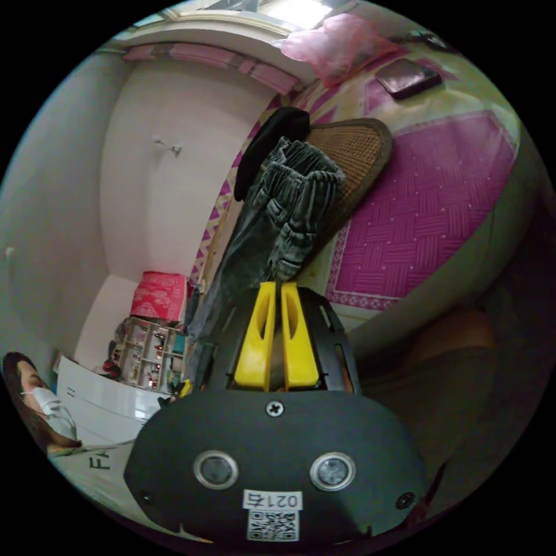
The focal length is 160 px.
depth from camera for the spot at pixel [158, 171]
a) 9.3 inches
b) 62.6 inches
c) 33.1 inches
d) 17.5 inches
b)
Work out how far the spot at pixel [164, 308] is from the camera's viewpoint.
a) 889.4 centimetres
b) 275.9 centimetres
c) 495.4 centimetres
b)
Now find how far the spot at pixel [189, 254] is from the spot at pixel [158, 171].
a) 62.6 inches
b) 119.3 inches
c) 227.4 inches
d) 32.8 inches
a)
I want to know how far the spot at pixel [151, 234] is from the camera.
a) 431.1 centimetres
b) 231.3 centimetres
b)
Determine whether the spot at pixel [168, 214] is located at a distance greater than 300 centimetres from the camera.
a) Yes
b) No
b)
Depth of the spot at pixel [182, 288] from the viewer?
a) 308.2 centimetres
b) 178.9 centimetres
a)
